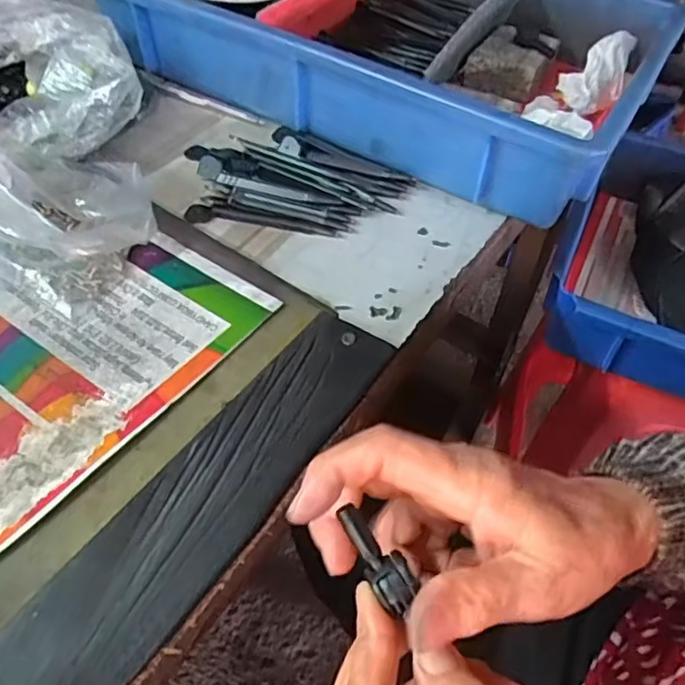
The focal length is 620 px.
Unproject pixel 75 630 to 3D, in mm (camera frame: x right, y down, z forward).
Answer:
(-97, 105, 235)

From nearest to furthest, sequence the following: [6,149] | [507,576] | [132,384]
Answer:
[507,576] < [132,384] < [6,149]

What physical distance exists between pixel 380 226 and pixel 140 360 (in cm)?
17.9

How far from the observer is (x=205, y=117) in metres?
0.50

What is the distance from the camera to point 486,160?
392mm

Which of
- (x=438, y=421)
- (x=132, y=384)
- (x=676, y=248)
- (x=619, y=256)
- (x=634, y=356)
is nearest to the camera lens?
(x=132, y=384)

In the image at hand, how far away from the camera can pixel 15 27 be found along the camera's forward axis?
16.96 inches

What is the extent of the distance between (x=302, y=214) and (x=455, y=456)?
23.5cm

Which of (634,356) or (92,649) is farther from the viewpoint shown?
(634,356)

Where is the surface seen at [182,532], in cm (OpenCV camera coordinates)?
(-6.5, 7.8, 26.1)

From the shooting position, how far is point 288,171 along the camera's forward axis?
1.429 ft

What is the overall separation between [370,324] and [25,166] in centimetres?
22.9

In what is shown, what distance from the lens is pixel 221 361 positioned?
1.087 ft

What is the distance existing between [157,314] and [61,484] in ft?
0.35

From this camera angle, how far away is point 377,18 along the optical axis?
1.928ft

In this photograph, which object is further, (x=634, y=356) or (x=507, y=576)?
(x=634, y=356)

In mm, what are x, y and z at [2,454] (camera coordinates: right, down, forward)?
(-154, 51, 291)

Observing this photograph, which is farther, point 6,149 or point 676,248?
point 676,248

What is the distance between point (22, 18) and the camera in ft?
1.42

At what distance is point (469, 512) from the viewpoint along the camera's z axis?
0.22 meters

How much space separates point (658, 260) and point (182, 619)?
49.4 centimetres

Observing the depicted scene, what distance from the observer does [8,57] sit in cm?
43.9

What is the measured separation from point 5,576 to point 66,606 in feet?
0.11
